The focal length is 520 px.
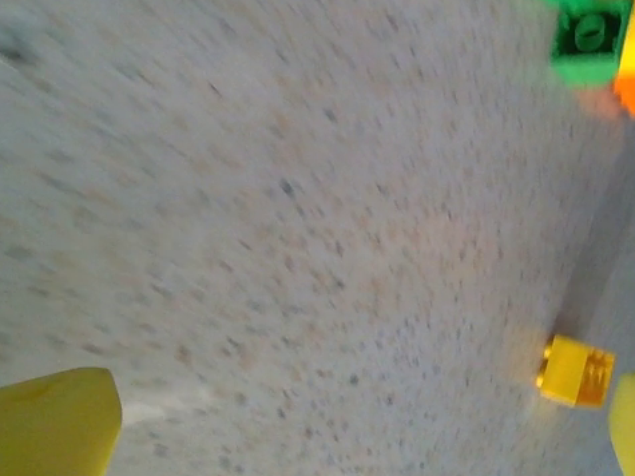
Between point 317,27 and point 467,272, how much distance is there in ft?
0.40

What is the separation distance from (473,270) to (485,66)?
8.6cm

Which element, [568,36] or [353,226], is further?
[568,36]

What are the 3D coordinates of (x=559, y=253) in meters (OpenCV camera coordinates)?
(0.134, 0.009, 0.279)

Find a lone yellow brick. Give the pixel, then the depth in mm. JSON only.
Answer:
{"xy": [576, 369], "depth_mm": 270}

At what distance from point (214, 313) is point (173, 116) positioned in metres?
0.05

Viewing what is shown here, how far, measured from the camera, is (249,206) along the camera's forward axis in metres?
0.14

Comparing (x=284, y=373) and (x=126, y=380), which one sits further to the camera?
(x=284, y=373)

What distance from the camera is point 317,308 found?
16.5cm

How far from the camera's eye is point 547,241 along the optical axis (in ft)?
0.87

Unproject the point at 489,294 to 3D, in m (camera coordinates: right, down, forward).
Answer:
(0.079, 0.026, 0.235)

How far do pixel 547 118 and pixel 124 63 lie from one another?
0.20 meters

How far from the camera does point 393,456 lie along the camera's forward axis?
0.20 m

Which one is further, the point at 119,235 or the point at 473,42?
the point at 473,42

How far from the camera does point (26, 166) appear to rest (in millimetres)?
106

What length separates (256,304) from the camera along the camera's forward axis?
0.15m

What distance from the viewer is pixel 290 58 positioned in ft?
0.47

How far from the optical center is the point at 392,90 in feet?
0.56
